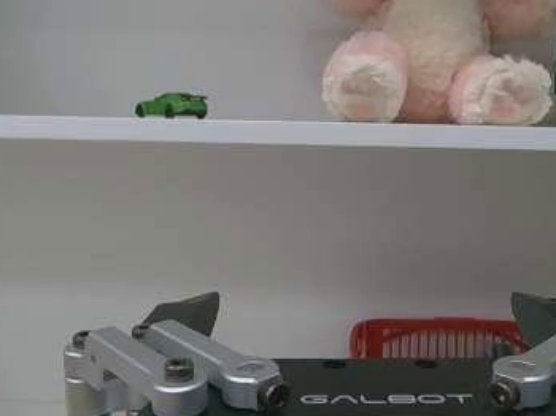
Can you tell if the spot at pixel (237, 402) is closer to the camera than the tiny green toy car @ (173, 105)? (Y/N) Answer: Y
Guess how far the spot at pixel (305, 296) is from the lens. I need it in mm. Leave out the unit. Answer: 759
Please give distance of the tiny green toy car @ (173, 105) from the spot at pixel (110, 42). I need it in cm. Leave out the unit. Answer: 20.7
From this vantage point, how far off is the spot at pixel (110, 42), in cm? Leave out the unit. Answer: 73.8
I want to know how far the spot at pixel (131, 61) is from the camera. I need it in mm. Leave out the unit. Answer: 739
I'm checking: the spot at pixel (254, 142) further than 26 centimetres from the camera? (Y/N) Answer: Y
